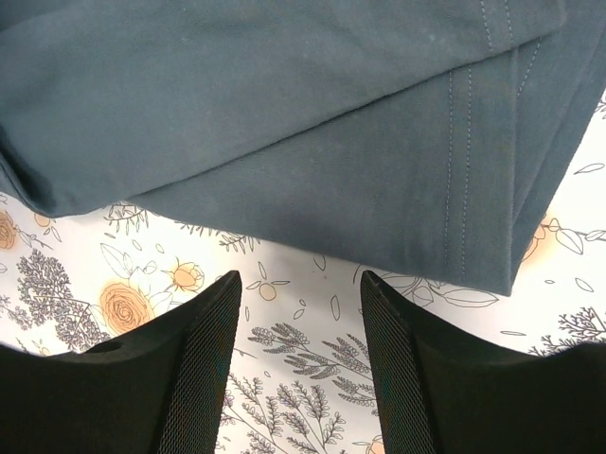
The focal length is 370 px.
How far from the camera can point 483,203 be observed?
0.139 meters

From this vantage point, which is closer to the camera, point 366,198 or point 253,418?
point 366,198

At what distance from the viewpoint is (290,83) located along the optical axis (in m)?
0.153

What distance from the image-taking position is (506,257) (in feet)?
0.464

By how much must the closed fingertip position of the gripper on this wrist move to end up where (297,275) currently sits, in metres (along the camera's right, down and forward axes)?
(-0.001, 0.002, 0.027)

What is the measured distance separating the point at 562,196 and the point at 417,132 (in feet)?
0.186

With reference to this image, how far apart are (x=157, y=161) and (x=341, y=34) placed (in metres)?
0.100

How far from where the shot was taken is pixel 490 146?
134 millimetres

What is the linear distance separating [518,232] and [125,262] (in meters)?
0.197

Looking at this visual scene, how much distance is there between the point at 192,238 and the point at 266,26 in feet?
0.344

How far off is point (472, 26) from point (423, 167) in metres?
0.050

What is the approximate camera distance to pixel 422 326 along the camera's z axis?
0.293 ft

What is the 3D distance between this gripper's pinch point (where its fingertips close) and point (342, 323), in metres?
0.041

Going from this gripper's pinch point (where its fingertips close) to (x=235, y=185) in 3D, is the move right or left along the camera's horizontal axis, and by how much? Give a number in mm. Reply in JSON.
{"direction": "left", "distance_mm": 30}

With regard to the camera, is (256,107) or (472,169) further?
(256,107)

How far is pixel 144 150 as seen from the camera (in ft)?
0.577

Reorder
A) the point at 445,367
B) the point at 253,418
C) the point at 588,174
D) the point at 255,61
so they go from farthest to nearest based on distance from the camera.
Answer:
the point at 253,418 > the point at 255,61 > the point at 588,174 > the point at 445,367

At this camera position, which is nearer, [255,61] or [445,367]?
[445,367]

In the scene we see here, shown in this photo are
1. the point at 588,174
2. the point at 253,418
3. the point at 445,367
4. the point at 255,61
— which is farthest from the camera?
the point at 253,418

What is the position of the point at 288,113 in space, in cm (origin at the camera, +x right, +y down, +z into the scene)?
(-0.6, -4.9, 15.5)

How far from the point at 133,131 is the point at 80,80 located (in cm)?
3.6

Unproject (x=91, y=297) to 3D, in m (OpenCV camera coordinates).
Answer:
(-0.131, 0.041, 0.228)

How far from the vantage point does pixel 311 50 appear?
0.147 metres

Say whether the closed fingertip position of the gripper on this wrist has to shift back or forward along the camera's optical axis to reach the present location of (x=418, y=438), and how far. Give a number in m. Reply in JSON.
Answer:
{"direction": "back", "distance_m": 0.075}

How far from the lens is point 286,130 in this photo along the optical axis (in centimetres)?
15.6

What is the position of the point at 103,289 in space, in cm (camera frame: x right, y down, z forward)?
(-12.0, 3.5, 22.3)

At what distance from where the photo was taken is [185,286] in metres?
0.201
